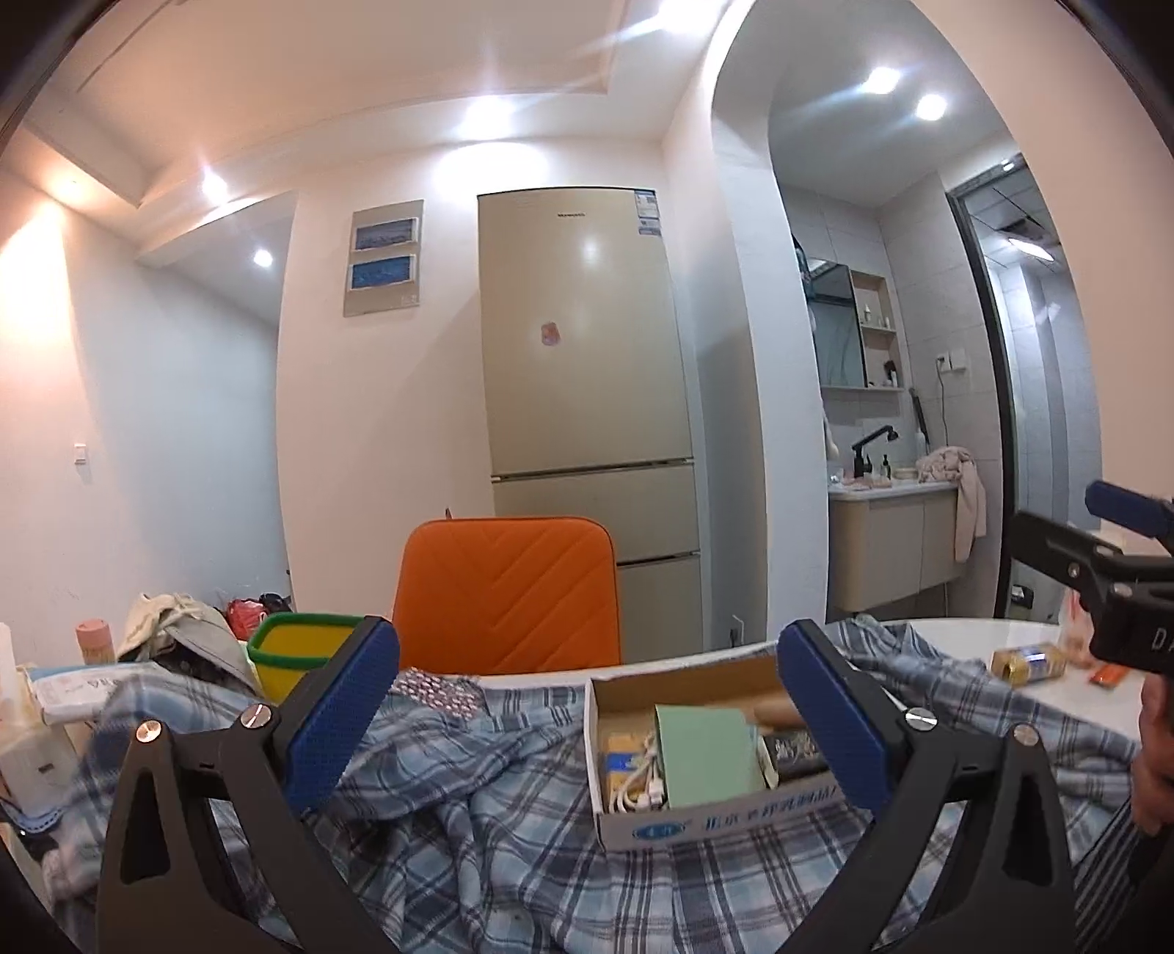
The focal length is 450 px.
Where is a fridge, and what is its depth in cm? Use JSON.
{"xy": [580, 343], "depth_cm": 112.1}
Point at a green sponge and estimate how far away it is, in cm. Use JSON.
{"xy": [706, 746], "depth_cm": 26.9}
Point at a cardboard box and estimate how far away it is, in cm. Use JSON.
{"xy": [617, 704], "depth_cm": 39.5}
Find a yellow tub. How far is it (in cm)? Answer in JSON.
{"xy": [291, 643], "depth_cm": 39.8}
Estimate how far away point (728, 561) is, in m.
1.578
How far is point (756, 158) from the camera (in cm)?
122.4
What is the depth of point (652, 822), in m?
0.214
